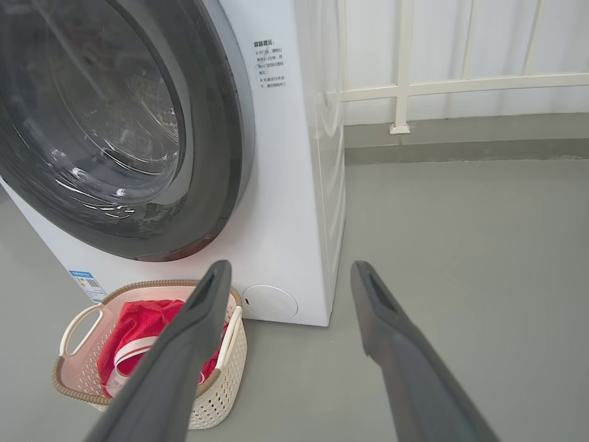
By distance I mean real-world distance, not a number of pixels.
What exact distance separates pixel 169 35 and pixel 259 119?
11.7cm

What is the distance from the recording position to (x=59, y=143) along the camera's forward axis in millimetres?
447

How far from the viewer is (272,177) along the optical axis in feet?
1.231

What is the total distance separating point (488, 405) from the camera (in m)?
0.411

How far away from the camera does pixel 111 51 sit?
0.335m

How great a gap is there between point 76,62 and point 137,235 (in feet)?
0.801

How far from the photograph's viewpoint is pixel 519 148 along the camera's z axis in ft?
3.022

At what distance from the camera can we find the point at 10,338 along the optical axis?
2.076 feet

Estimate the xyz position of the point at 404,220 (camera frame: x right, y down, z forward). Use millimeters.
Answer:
(279, 0, 775)

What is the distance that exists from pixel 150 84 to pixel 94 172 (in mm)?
209

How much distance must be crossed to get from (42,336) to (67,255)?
0.221m

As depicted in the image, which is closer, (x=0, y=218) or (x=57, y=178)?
(x=57, y=178)

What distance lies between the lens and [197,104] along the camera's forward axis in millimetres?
304

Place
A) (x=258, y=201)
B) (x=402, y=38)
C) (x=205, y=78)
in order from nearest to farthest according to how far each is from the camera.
(x=205, y=78) < (x=258, y=201) < (x=402, y=38)

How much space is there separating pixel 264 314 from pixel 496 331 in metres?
0.389

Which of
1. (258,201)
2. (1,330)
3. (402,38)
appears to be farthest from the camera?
(402,38)

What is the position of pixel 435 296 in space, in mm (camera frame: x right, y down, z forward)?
(264, 141, 574)

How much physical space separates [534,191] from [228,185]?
83.7 centimetres

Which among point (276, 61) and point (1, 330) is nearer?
point (276, 61)

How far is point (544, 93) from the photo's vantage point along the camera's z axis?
99.8 centimetres

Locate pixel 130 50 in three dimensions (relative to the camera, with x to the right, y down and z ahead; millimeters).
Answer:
(-184, -193, 326)

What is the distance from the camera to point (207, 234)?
0.400 metres

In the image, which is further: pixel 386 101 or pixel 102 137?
pixel 386 101
